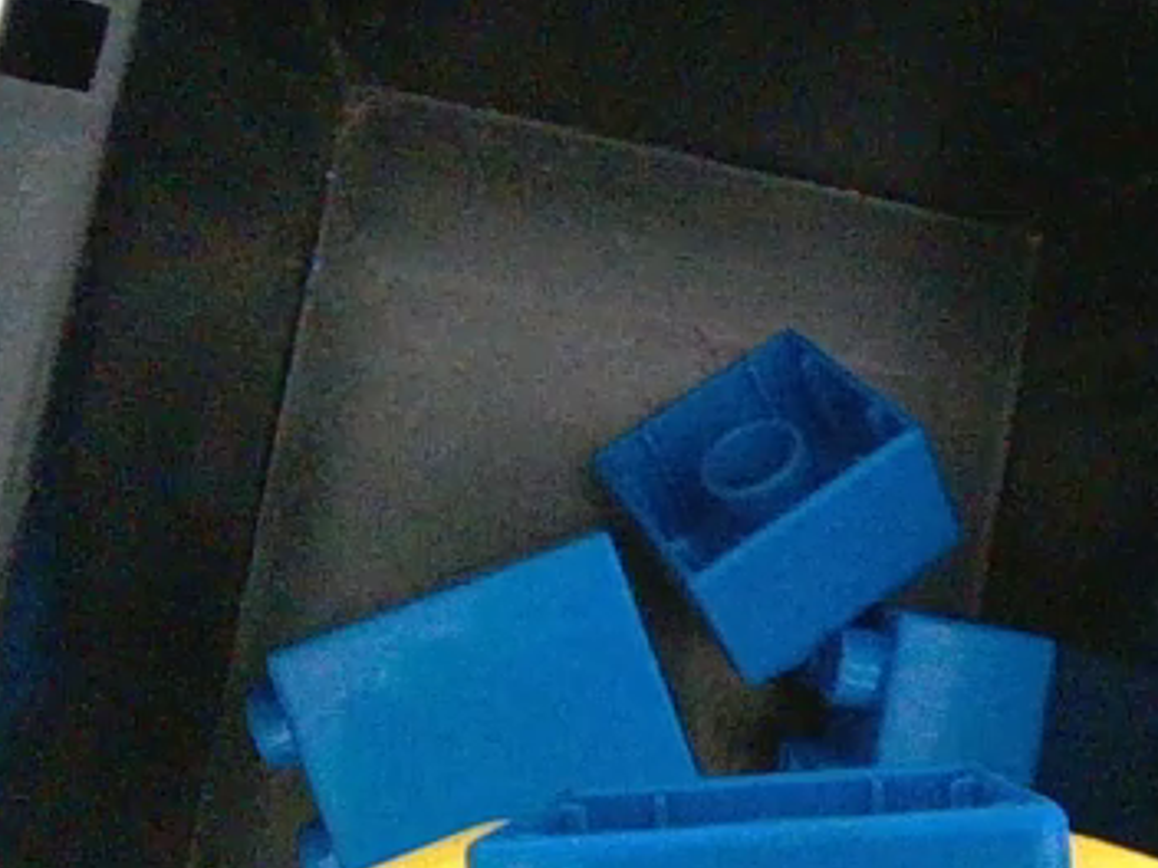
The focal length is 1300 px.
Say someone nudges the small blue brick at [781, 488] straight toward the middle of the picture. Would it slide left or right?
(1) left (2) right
1
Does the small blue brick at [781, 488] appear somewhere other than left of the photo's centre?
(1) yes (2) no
1
